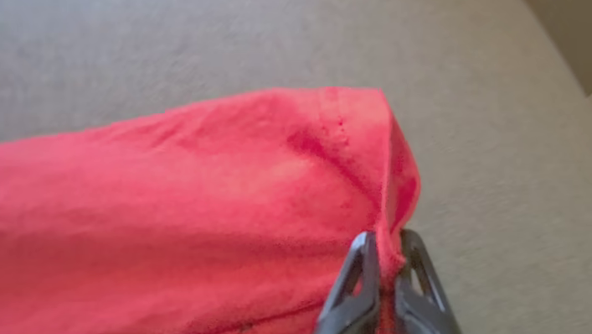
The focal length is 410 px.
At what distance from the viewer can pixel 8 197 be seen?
15.5 centimetres

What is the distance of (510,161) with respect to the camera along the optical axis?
0.227 meters

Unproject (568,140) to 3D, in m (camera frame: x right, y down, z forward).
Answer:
(0.176, -0.019, 0.243)

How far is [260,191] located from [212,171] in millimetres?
21

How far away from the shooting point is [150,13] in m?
0.254

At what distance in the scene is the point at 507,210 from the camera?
209 millimetres

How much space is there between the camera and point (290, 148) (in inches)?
6.91

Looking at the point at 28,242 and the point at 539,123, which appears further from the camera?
the point at 539,123

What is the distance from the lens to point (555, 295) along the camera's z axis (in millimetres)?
187

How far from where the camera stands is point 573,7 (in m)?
0.443

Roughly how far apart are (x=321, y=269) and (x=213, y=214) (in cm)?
4.4

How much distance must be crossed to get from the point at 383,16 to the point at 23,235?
9.15 inches

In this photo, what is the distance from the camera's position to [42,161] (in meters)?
0.168

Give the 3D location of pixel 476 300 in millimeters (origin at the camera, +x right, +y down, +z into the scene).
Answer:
(86, 64, 182)

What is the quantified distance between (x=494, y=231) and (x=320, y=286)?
0.110 metres

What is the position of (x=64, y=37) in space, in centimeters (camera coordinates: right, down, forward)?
(-11.4, -6.4, 23.7)

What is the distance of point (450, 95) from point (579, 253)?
0.120m

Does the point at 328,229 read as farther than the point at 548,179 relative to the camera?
No

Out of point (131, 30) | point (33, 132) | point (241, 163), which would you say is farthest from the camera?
point (131, 30)

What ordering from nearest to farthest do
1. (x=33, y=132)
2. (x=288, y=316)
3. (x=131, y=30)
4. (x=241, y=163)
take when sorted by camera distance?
(x=288, y=316) → (x=241, y=163) → (x=33, y=132) → (x=131, y=30)

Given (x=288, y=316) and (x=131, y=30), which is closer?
(x=288, y=316)

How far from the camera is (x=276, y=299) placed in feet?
0.480

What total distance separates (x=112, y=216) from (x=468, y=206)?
16.2cm
